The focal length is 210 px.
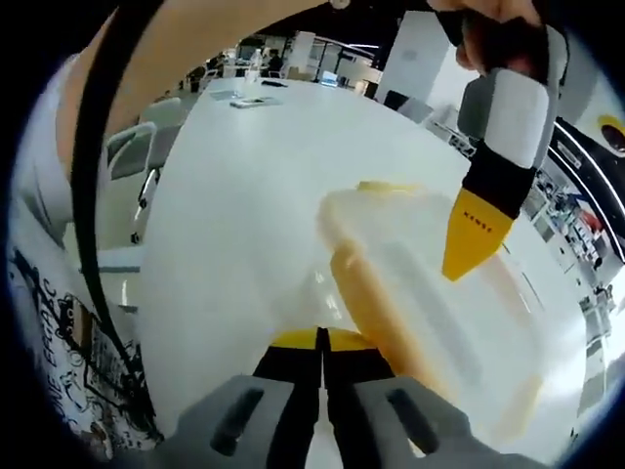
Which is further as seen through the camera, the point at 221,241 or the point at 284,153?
the point at 284,153

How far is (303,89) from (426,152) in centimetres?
77.7

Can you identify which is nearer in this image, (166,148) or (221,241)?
(221,241)

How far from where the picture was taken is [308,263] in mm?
180

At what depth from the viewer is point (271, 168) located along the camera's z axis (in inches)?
10.64

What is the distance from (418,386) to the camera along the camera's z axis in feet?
0.17

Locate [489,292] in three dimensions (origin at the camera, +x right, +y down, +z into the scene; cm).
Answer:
(23.1, 7.7, 21.1)

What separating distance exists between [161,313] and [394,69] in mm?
3582

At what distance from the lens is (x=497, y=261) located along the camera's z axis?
268 millimetres

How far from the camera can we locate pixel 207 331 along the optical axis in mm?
117

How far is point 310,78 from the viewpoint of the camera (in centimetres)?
471.5

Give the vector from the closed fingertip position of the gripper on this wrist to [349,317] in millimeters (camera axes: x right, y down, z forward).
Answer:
(9, 7, 26)

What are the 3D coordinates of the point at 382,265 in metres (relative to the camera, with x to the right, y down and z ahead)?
(0.058, 0.028, 0.197)

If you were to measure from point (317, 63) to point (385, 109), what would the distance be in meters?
6.22

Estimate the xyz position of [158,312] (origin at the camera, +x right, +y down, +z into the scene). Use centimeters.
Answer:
(-12.6, 5.7, 11.2)

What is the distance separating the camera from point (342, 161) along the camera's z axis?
336 millimetres

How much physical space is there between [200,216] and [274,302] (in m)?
0.12

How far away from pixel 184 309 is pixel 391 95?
10.021 ft

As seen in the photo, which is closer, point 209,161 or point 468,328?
point 468,328

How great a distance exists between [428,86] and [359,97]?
5.365 feet

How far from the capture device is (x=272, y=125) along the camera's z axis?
1.292 feet

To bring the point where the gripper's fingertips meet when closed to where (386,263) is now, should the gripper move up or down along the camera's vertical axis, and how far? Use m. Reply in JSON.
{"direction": "up", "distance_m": 0.029}

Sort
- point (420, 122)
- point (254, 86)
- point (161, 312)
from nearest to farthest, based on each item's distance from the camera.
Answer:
point (161, 312) < point (254, 86) < point (420, 122)

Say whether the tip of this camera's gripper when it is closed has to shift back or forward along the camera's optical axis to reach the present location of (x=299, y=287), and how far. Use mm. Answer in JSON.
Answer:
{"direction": "forward", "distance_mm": 34}

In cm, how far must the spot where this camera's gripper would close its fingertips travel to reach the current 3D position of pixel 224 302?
8.6

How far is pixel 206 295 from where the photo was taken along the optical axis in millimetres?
135

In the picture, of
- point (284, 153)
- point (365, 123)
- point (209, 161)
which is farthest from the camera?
point (365, 123)
